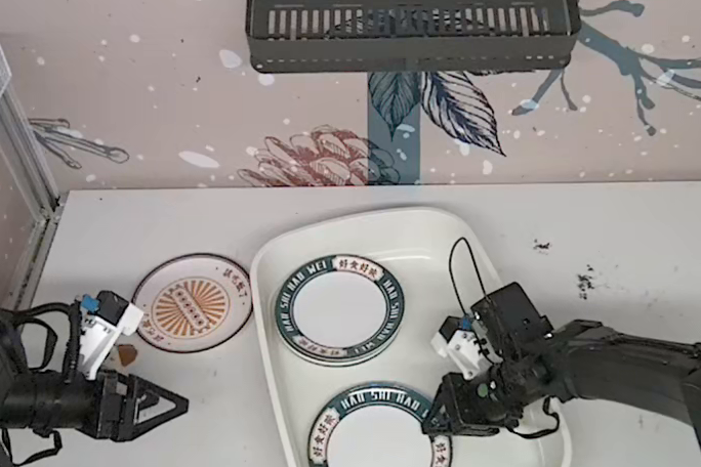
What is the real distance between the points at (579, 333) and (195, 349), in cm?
52.2
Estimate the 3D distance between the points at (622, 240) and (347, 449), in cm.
56.1
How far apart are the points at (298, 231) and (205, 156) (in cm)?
28.4
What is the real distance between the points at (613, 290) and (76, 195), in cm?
87.2
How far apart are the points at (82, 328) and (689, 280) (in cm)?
85.6
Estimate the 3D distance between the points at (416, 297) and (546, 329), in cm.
29.9
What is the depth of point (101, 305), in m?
0.78
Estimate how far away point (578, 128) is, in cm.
119.0
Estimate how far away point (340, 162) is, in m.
1.24
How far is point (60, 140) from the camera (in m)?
1.21
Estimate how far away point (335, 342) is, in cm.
101.7
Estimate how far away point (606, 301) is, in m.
1.11
